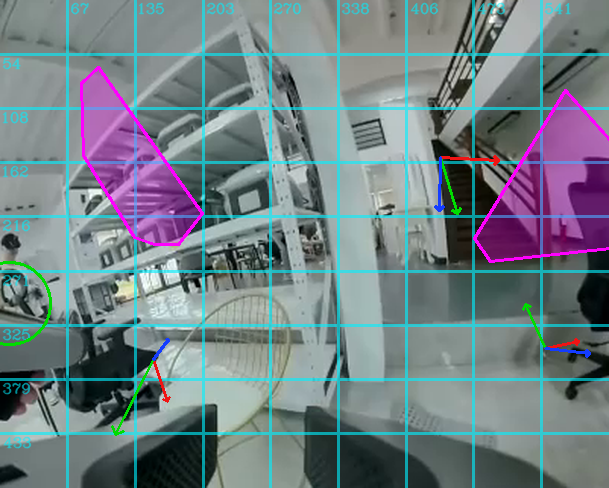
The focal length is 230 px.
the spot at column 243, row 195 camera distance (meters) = 1.04
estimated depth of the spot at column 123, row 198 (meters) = 1.21
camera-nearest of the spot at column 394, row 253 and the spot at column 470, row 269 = spot at column 470, row 269
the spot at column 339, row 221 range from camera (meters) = 1.23
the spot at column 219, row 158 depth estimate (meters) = 1.24
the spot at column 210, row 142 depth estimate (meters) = 1.01
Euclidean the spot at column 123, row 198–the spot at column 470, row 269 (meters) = 3.20
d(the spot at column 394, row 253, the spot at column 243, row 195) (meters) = 4.06
